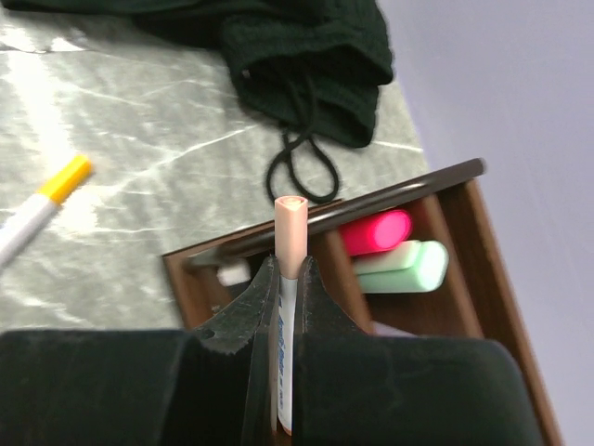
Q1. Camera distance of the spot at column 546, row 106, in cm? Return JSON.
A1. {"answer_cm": 28.4}

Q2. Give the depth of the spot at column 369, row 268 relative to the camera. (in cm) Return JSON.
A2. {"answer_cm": 17.7}

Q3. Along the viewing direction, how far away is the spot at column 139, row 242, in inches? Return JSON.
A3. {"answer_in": 8.8}

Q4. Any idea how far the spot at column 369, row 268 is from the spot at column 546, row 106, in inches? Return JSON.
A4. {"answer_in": 8.8}

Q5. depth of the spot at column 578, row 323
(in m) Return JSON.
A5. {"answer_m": 0.312}

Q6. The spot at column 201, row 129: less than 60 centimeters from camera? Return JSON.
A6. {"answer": true}

